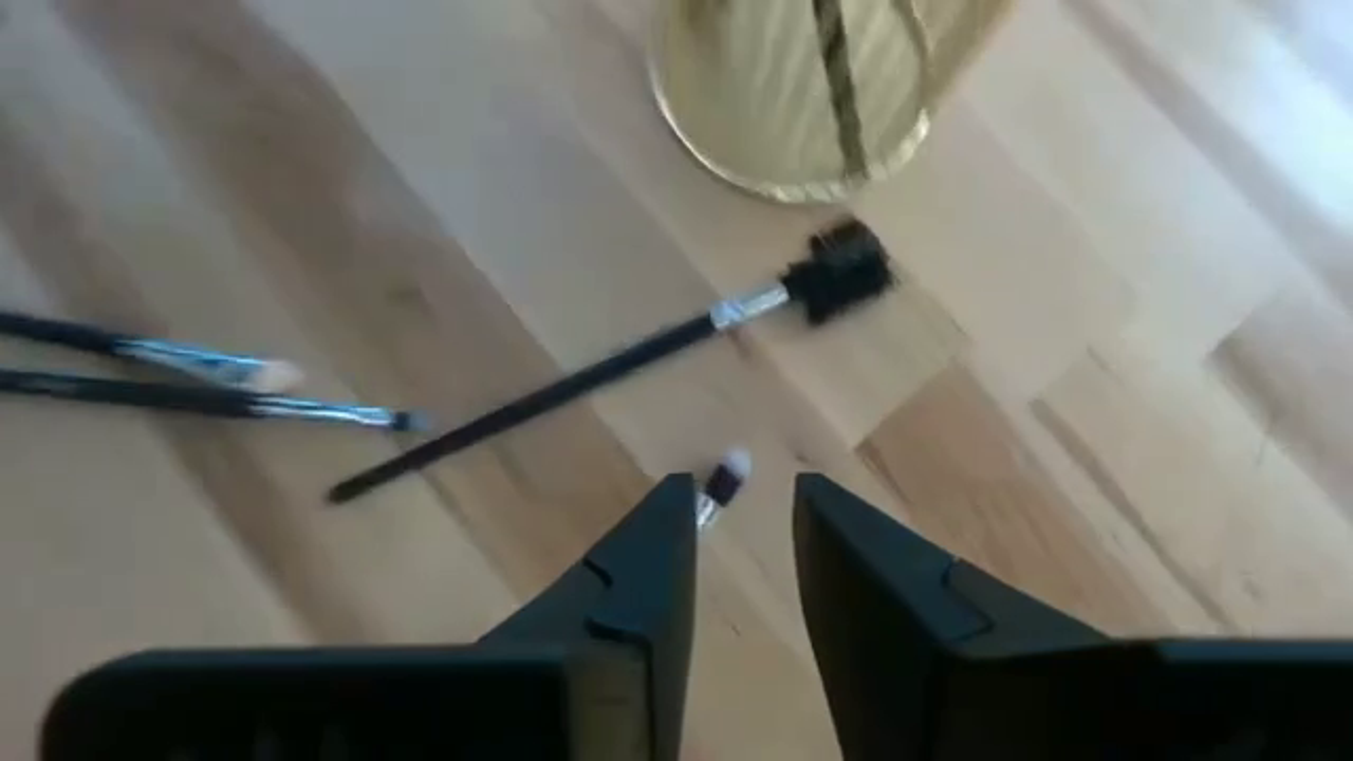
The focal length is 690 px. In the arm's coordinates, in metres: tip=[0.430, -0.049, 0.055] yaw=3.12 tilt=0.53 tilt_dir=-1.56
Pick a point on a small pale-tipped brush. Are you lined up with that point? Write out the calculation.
Small pale-tipped brush: pixel (721, 480)
Going straight down, the gripper lands at: (739, 498)
Error right in the picture: about -0.005 m
Error up in the picture: about 0.004 m
Picture right, in the arm's axes = (cos(yaw), sin(yaw)) = (cos(3.12), sin(3.12)) = (-1.000, 0.022)
Picture up, in the arm's axes = (-sin(yaw), cos(yaw)) = (-0.022, -1.000)
Move = error right * picture right + error up * picture up = -0.005 * (-1.000, 0.022) + 0.004 * (-0.022, -1.000) = (0.005, -0.004) m
Target = tip + move = (0.430, -0.049) + (0.005, -0.004) = (0.435, -0.053) m
Length of the move = sqrt(0.005^2 + (-0.004)^2) = 0.006 m
Lined up (within 0.02 m)? 0.006 < 0.02, so yes
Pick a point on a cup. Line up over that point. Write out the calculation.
Cup: pixel (814, 96)
Going straight down, the gripper lands at: (739, 498)
Error right in the picture: about 0.020 m
Error up in the picture: about 0.102 m
Picture right, in the arm's axes = (cos(yaw), sin(yaw)) = (cos(3.12), sin(3.12)) = (-1.000, 0.022)
Picture up, in the arm's axes = (-sin(yaw), cos(yaw)) = (-0.022, -1.000)
Move = error right * picture right + error up * picture up = 0.020 * (-1.000, 0.022) + 0.102 * (-0.022, -1.000) = (-0.022, -0.102) m
Target = tip + move = (0.430, -0.049) + (-0.022, -0.102) = (0.408, -0.151) m
Length of the move = sqrt((-0.022)^2 + (-0.102)^2) = 0.104 m
Already lined up (within 0.02 m)? 0.104 >= 0.02, so no
